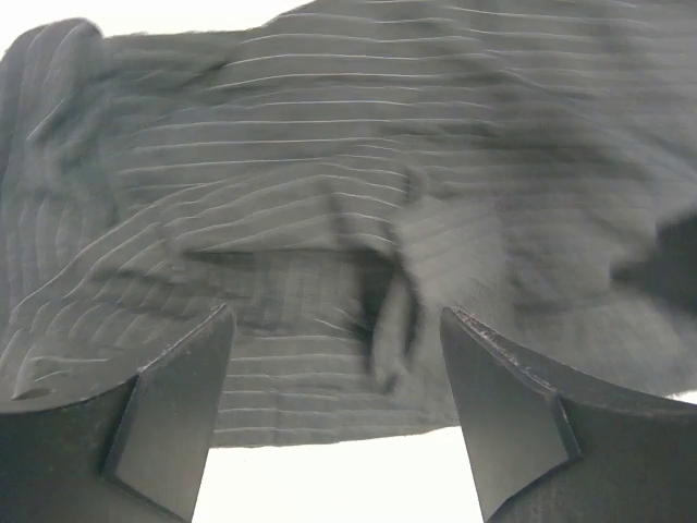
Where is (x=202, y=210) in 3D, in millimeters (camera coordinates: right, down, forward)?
(-77, -31, 239)

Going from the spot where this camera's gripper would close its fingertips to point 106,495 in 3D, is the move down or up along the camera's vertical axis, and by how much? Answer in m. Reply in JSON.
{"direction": "down", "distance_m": 0.021}

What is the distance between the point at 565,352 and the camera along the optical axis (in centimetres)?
34.0

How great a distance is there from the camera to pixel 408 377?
0.265 metres

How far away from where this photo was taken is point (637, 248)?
344 millimetres

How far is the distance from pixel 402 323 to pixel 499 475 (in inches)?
6.43

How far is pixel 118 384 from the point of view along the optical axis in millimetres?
80

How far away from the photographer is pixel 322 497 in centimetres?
31.3

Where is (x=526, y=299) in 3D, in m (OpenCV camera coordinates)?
(0.144, 0.026, 0.327)

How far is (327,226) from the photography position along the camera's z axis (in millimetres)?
254

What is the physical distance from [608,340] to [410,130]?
0.782 ft

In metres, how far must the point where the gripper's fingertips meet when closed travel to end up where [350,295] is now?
0.137

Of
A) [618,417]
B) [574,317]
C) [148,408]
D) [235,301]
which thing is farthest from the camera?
[574,317]

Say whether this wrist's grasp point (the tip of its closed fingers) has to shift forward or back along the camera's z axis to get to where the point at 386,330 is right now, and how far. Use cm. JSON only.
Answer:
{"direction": "forward", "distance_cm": 11.1}

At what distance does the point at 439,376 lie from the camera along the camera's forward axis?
0.267m

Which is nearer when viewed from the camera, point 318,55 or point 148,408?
point 148,408

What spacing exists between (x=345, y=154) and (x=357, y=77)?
0.165 feet

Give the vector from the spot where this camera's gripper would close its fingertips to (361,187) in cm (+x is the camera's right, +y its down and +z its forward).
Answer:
(1.4, -6.3, 10.2)

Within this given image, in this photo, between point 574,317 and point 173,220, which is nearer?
point 173,220

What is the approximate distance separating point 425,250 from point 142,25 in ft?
0.732

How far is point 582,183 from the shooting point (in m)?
0.333

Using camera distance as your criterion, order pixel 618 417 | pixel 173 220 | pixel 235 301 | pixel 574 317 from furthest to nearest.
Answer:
pixel 574 317
pixel 235 301
pixel 173 220
pixel 618 417

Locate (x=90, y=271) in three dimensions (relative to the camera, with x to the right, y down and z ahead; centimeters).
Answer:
(-14.5, 0.4, 24.6)

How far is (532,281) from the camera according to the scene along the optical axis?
0.325m

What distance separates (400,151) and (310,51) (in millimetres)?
86

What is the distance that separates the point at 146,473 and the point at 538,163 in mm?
326
